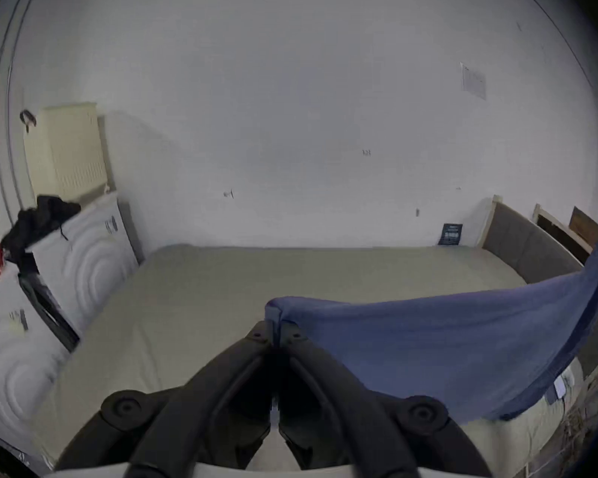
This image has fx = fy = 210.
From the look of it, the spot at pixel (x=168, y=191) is ninety-three centimetres from the camera.
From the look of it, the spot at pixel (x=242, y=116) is seventy-nine centimetres from the camera.
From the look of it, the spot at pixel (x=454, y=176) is ninety-four centimetres from the camera.
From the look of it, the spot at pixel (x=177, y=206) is ninety-seven centimetres from the camera.
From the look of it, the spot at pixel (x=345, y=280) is eighty-four centimetres from the camera.
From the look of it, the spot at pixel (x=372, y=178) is ninety-five centimetres from the camera.
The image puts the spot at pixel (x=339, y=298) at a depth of seventy-five centimetres.
